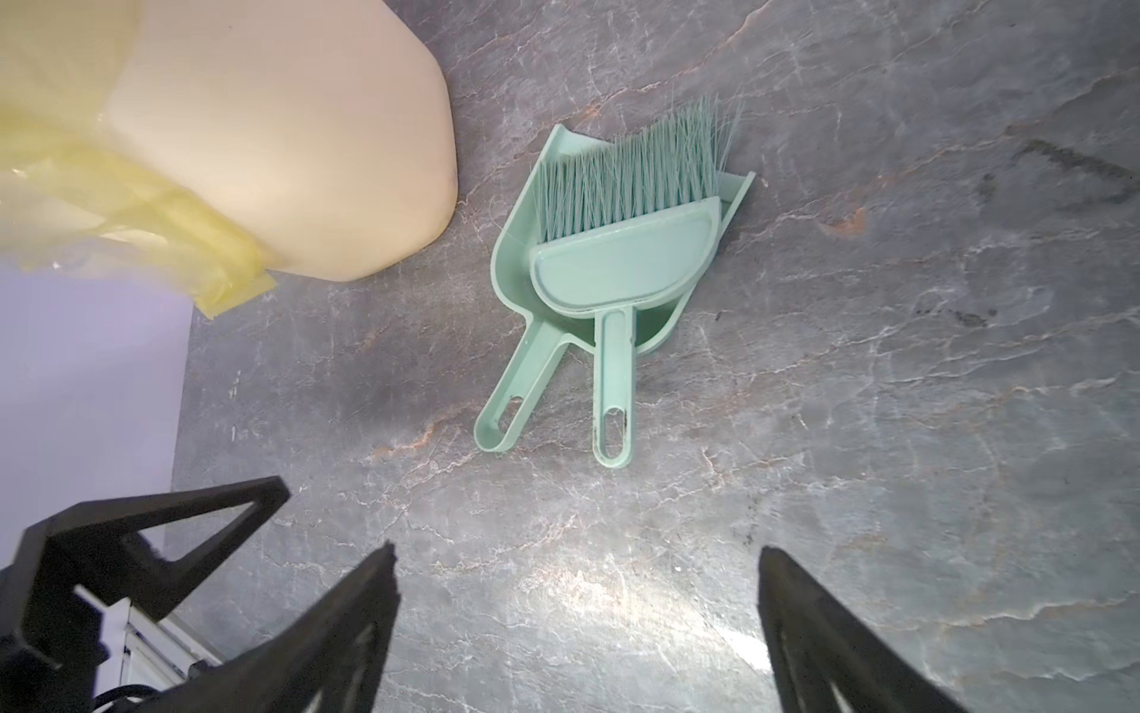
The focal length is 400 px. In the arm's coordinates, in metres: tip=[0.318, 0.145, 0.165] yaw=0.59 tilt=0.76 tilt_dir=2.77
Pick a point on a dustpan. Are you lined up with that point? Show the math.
Dustpan: at (556, 330)
Where the gripper would land if lowered straight down: (701, 472)
Offset right in the picture ≈ -0.087 m
Offset up in the picture ≈ 0.082 m
Picture right, in the arm's axes = (cos(yaw), sin(yaw)) = (cos(0.59), sin(0.59)) = (0.831, 0.556)
Picture up, in the arm's axes = (-sin(yaw), cos(yaw)) = (-0.556, 0.831)
Move = offset right · picture right + offset up · picture up = -0.087 · (0.831, 0.556) + 0.082 · (-0.556, 0.831) = (-0.118, 0.020) m
Target = tip + move = (0.318, 0.145) + (-0.118, 0.020) = (0.200, 0.165) m
Length of the move = √((-0.118)² + 0.020²) = 0.120 m
Lined up (within 0.02 m)? 0.120 ≥ 0.02, so no
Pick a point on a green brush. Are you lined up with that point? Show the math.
Green brush: at (627, 204)
Where the gripper would land if lowered straight down: (701, 472)
Offset right in the picture ≈ -0.034 m
Offset up in the picture ≈ 0.151 m
Picture right, in the arm's axes = (cos(yaw), sin(yaw)) = (cos(0.59), sin(0.59)) = (0.831, 0.556)
Picture up, in the arm's axes = (-sin(yaw), cos(yaw)) = (-0.556, 0.831)
Move = offset right · picture right + offset up · picture up = -0.034 · (0.831, 0.556) + 0.151 · (-0.556, 0.831) = (-0.112, 0.107) m
Target = tip + move = (0.318, 0.145) + (-0.112, 0.107) = (0.206, 0.252) m
Length of the move = √((-0.112)² + 0.107²) = 0.155 m
Lined up (within 0.02 m)? 0.155 ≥ 0.02, so no
